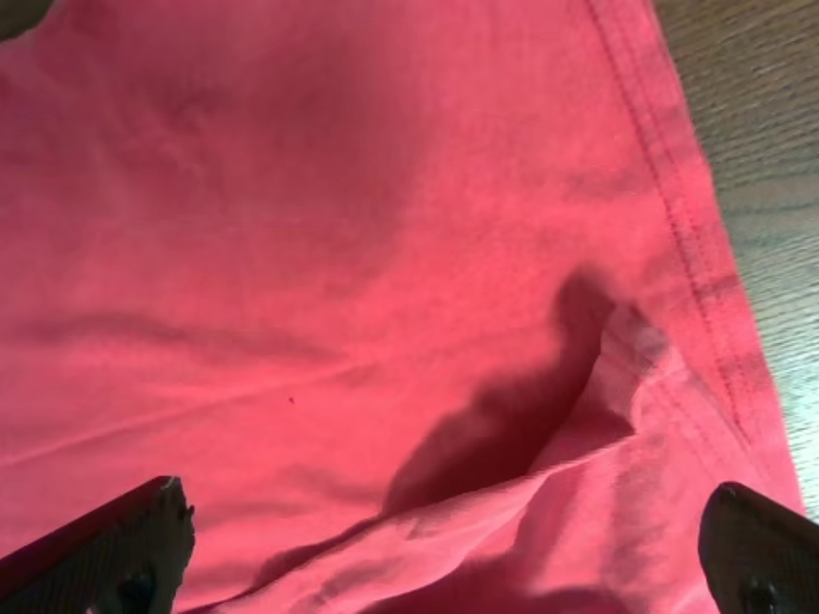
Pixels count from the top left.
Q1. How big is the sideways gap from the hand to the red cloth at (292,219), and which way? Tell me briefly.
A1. Maybe 5.6 cm left.

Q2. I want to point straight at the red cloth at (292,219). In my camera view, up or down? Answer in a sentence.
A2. The gripper should go up.

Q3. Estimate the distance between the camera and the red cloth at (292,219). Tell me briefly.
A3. About 20.1 cm from the camera.

